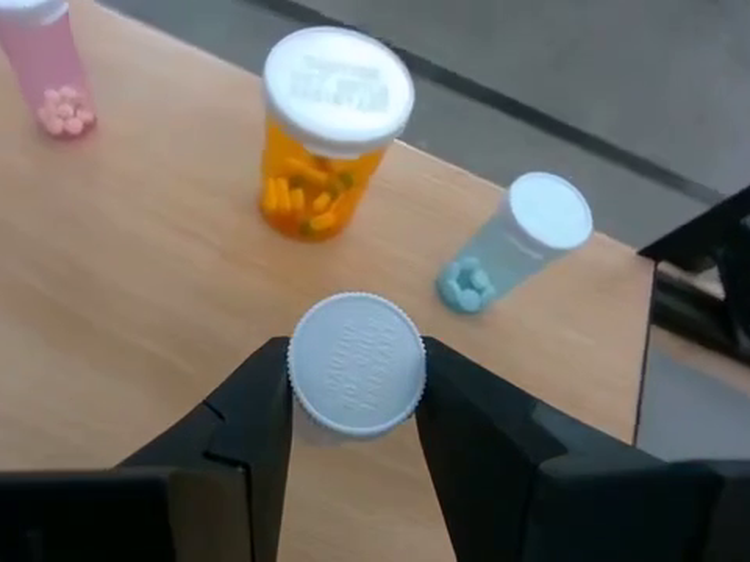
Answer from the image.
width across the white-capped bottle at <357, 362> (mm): 26
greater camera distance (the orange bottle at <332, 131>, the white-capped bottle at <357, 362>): orange bottle
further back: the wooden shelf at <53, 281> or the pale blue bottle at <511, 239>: wooden shelf
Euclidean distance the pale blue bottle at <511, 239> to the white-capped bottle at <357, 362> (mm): 80
